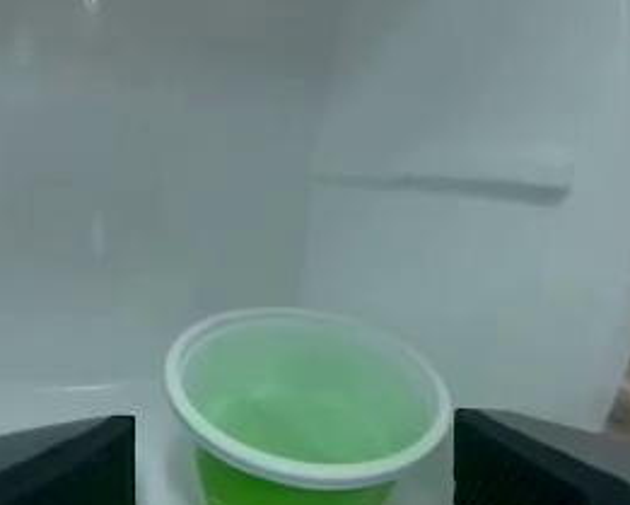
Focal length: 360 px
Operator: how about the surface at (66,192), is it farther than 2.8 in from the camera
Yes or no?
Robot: Yes
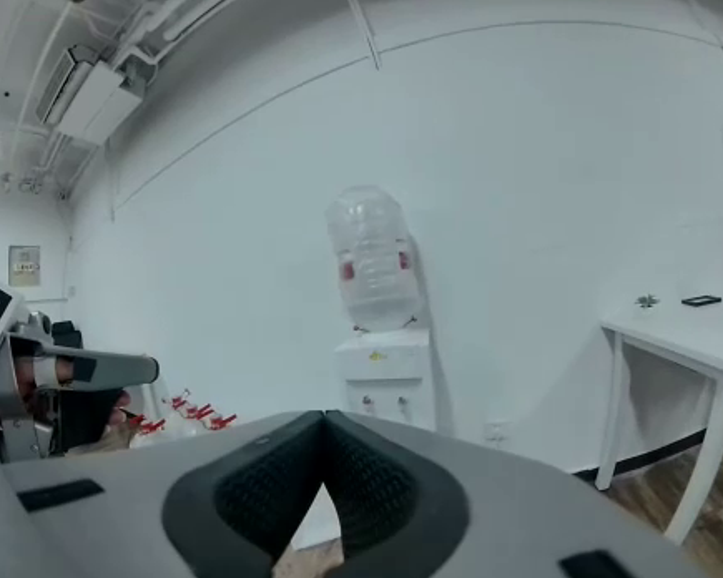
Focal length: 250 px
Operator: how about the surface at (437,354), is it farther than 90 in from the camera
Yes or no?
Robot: No
